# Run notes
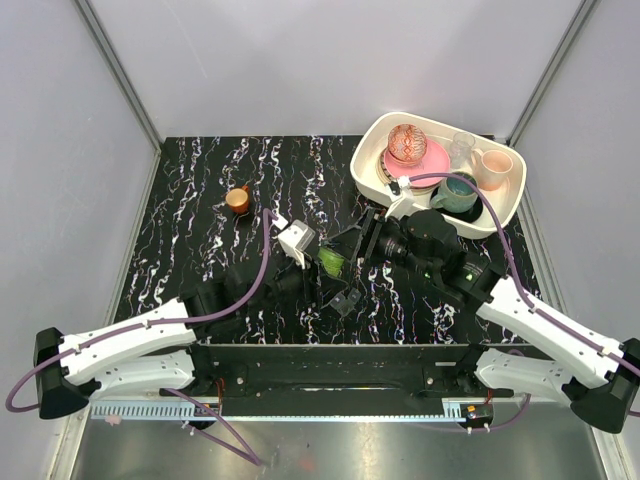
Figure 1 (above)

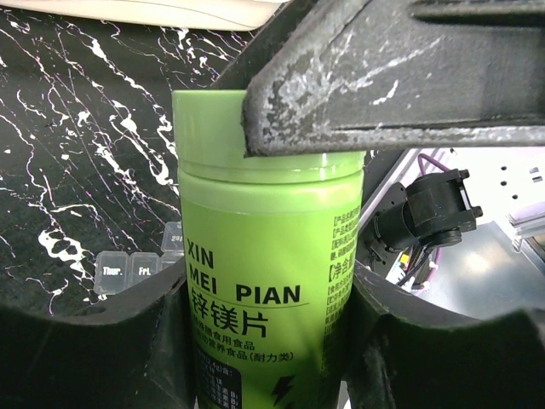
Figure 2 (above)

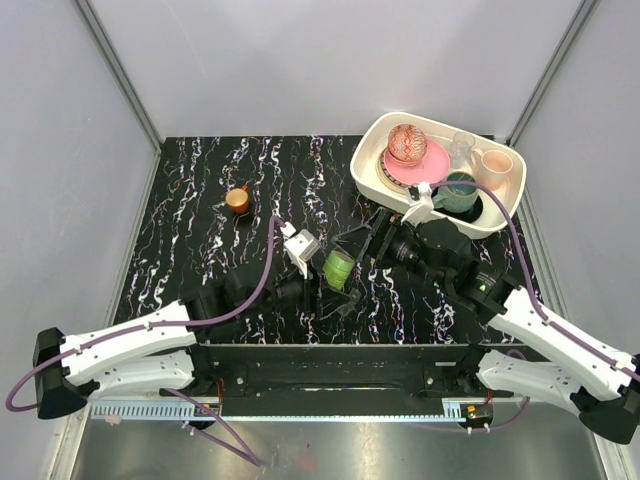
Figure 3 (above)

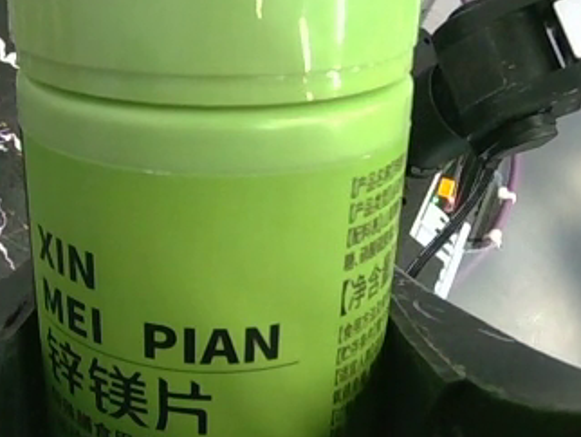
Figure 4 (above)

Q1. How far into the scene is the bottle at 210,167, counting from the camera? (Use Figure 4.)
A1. 6.9 cm.

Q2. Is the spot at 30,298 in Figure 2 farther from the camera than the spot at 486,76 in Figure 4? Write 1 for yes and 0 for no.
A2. 0

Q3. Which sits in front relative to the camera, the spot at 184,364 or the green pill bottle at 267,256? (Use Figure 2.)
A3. The green pill bottle at 267,256.

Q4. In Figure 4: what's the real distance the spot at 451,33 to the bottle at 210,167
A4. 36.8 cm.

